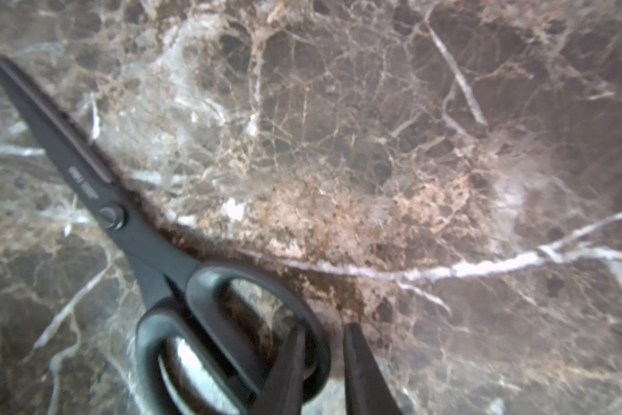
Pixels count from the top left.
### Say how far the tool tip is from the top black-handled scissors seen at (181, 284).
about 6.1 cm

